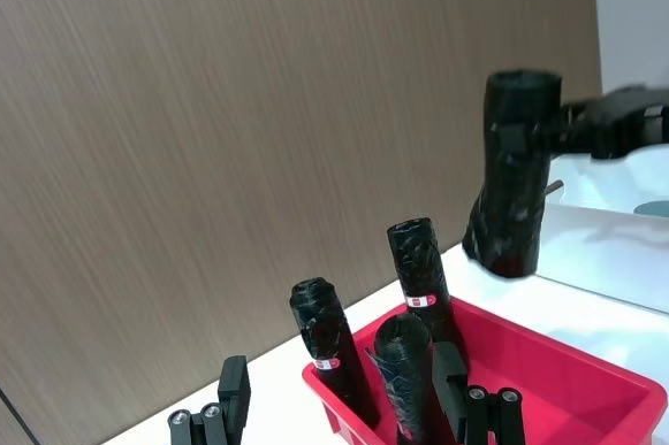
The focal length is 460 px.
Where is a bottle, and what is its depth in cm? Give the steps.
Location: (316, 307)
Opposite edges: (315, 362), (354, 347)
Size in the image = √((354 − 315)² + (362 − 347)²) = 42 px
Real size ≈ 3.8 cm
Depth = focal length × real size / size in the image = 460 × 3.8 / 42 = 41.6 cm
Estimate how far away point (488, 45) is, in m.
0.680
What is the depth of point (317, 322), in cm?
38.0
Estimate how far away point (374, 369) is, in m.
0.470
